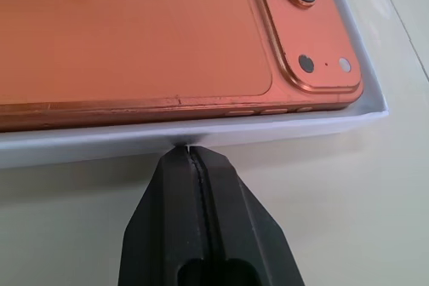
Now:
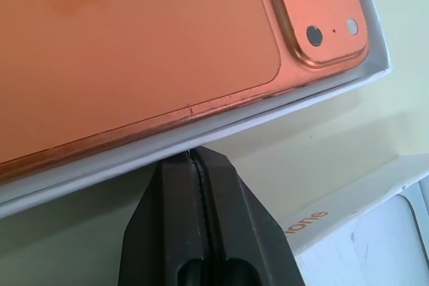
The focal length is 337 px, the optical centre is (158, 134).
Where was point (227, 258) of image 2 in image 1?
on the gripper
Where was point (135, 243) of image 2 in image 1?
on the gripper
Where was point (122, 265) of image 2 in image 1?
on the gripper
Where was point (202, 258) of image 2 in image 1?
on the gripper
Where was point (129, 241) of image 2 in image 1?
on the gripper
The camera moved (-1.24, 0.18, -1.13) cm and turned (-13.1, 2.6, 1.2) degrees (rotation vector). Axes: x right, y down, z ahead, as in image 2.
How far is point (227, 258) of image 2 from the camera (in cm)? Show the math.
In image 1: it moves with the camera, so can't triangulate
Estimated depth: about 5.8 cm
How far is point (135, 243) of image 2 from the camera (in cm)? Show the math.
In image 1: it moves with the camera, so can't triangulate
Estimated depth: about 6.3 cm
